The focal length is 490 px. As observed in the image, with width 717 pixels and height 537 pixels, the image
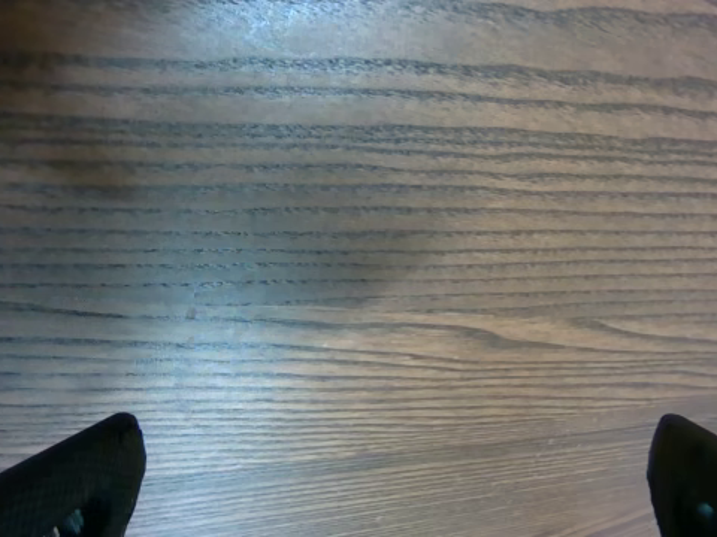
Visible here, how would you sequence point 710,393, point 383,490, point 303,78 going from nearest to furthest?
1. point 303,78
2. point 383,490
3. point 710,393

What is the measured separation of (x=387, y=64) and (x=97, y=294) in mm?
98

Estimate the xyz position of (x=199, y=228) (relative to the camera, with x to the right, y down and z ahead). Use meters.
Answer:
(-0.043, -0.011, 0.133)

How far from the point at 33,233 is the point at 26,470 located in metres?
0.07

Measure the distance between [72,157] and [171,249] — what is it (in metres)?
0.03

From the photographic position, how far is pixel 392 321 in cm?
17.1

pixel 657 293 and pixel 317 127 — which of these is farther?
pixel 657 293

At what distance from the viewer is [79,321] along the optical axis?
136 mm

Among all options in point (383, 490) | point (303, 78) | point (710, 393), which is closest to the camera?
point (303, 78)

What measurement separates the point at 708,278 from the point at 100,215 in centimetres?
25.1

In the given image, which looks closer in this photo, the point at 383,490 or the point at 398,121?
the point at 398,121

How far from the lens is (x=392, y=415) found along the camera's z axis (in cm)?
19.7

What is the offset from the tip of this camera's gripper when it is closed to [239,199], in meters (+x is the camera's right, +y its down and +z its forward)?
(-0.036, -0.053, 0.037)

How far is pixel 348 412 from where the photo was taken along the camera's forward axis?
188mm

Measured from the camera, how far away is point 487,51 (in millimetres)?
133

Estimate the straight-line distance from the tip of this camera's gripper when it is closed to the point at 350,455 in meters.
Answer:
0.12

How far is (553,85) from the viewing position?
0.472 feet

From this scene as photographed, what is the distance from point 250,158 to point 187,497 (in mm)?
132

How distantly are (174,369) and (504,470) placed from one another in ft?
0.59

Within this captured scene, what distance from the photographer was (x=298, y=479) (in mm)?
198

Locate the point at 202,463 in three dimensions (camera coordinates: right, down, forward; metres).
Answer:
(-0.056, 0.070, 0.177)

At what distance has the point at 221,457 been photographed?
178 mm

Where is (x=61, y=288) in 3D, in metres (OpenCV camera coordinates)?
(-0.077, 0.005, 0.130)

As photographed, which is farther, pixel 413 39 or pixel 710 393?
pixel 710 393

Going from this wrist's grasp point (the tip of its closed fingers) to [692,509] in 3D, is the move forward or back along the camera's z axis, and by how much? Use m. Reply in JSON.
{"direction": "back", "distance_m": 0.020}

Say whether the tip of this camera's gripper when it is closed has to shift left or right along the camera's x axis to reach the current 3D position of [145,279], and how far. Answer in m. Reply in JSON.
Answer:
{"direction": "left", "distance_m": 0.063}

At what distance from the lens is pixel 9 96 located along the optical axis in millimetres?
106
